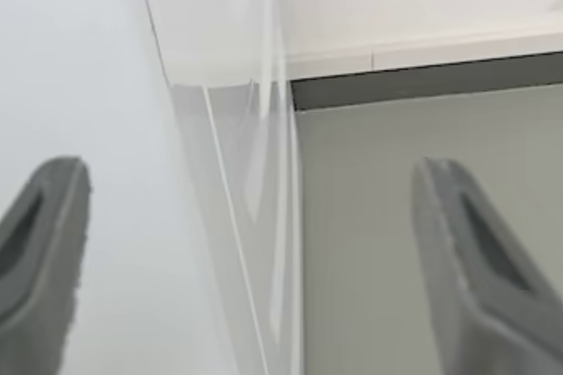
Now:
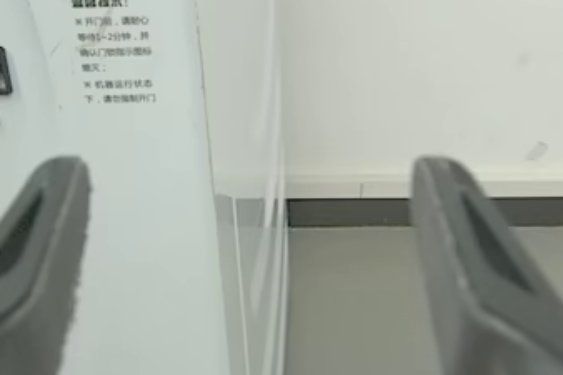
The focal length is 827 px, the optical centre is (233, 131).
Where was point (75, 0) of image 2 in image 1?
out of view
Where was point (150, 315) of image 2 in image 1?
[108, 235]
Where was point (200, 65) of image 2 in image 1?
out of view
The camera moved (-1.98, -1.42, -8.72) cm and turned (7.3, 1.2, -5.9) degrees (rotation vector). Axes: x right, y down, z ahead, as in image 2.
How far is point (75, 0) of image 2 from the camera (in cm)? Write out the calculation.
Match in image 1: out of view, so can't triangulate
Estimated depth: about 31.7 cm
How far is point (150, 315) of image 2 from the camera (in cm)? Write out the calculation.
Match in image 1: (108, 235)
Lens distortion: small
Corrected for the turn = (108, 235) rotated by (-7.3, -1.2, 5.9) degrees = (71, 330)
Parallax in x = 71 - 150 = -79 px
Pixels from centre = 71 - 233 = -162 px
Depth = (focal length * move right - pixels from centre * move ahead) / parallax = (827 * (-1.98) - (-162) * (-8.72)) / (-79) = (-1637.46 - 1412.64) / (-79) = -3050.1 / (-79) = 38.6 cm
